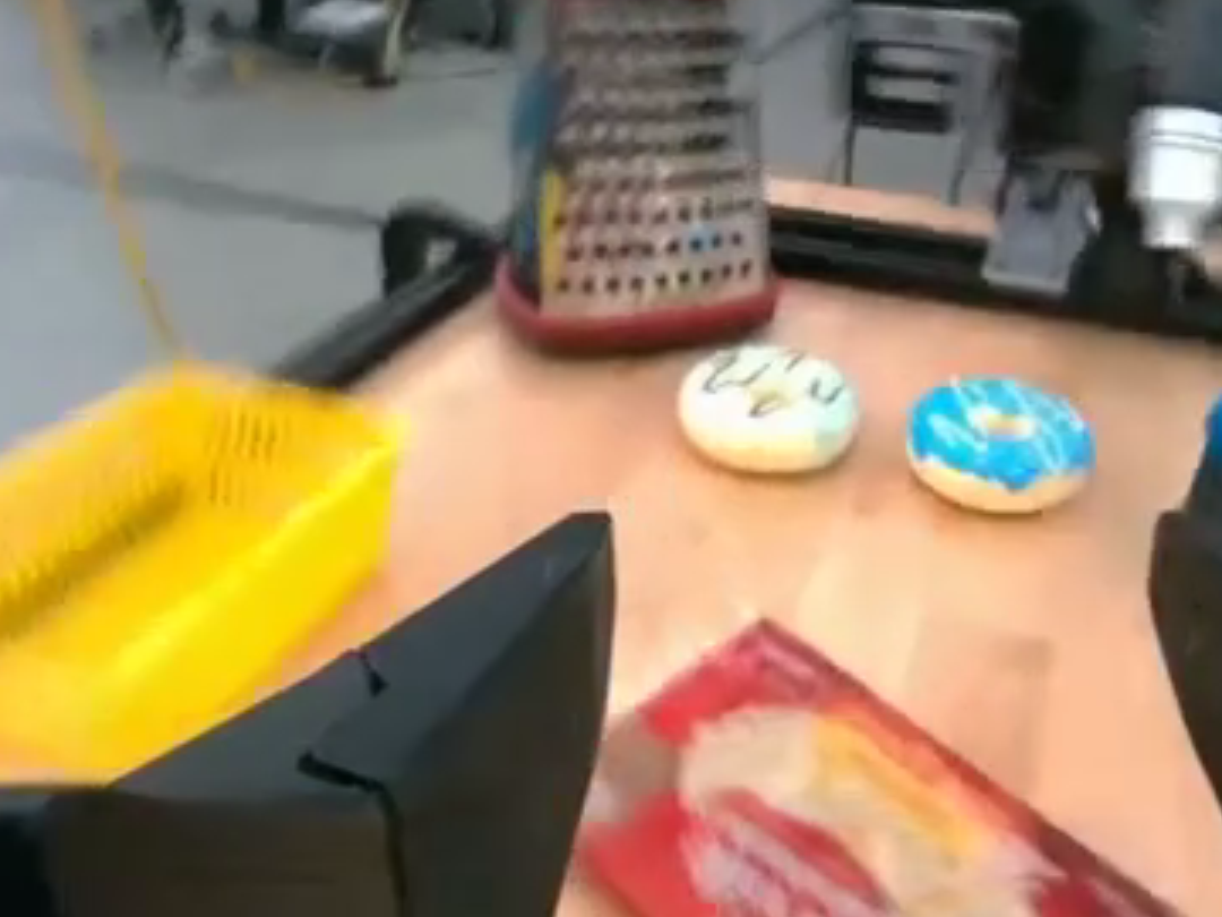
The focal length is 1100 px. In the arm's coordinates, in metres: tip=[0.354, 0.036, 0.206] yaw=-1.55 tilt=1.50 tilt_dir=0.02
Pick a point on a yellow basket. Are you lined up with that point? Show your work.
Yellow basket: pixel (66, 616)
Where the gripper would land, going straight down: below the image
Gap right in the image ≈ -0.251 m
Gap up in the image ≈ 0.213 m
Image right, in the arm's axes = (cos(yaw), sin(yaw)) = (cos(-1.55), sin(-1.55)) = (0.021, -1.000)
Image up, in the arm's axes = (-sin(yaw), cos(yaw)) = (1.000, 0.021)
Move = gap right × image right + gap up × image up = -0.251 × (0.021, -1.000) + 0.213 × (1.000, 0.021) = (0.208, 0.255) m
Target = tip + move = (0.354, 0.036) + (0.208, 0.255) = (0.562, 0.291) m
Distance to move = √(0.208² + 0.255²) = 0.329 m
Lined up (within 0.02 m)? 0.329 ≥ 0.02, so no
